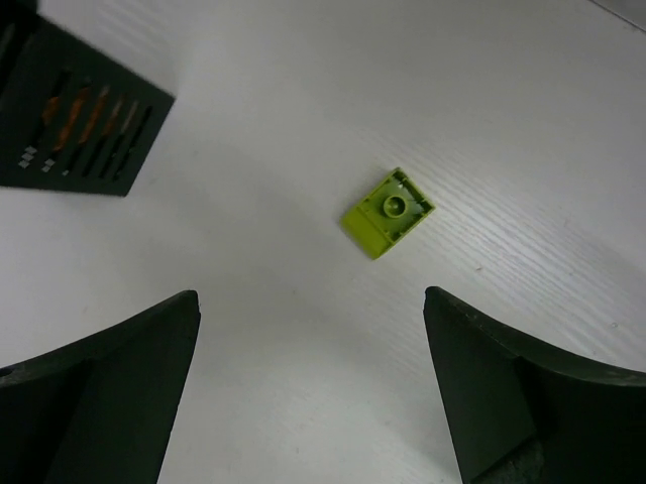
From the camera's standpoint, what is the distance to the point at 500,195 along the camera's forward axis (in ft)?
0.782

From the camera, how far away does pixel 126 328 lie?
103 mm

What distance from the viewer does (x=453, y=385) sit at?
114 millimetres

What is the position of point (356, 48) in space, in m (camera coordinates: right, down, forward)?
(0.019, -0.119, 0.241)

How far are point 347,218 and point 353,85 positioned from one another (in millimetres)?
83

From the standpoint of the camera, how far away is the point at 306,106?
0.247m

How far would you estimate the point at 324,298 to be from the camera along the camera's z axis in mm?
254

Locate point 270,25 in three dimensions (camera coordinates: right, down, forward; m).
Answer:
(-0.034, -0.136, 0.246)

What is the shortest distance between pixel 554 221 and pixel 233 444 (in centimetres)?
25.1

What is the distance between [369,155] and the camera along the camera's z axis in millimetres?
245

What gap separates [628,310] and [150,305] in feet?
0.984

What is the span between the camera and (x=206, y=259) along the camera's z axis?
26.1 centimetres

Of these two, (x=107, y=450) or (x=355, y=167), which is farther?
(x=355, y=167)

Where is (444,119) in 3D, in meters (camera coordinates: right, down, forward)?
(0.072, -0.075, 0.239)

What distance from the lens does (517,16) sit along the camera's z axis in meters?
0.231

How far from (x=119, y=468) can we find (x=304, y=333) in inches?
6.70

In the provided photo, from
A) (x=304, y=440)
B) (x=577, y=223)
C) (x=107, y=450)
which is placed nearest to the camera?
(x=107, y=450)

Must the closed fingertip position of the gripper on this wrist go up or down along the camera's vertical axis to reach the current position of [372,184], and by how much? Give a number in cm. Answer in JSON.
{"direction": "up", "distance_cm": 5.7}

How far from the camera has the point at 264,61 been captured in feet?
0.813

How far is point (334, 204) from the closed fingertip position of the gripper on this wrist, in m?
0.110

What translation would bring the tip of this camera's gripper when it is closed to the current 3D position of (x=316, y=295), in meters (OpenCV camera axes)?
(0.000, 0.013, 0.106)

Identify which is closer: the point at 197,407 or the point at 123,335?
the point at 123,335

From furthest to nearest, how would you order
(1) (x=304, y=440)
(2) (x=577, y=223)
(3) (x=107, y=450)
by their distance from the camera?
1. (1) (x=304, y=440)
2. (2) (x=577, y=223)
3. (3) (x=107, y=450)

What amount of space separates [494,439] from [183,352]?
0.095 meters

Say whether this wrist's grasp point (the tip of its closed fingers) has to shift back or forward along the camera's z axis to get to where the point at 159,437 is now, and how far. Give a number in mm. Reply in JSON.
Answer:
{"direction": "back", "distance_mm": 37}

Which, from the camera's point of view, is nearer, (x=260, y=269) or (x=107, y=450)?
(x=107, y=450)

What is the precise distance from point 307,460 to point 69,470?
0.218m
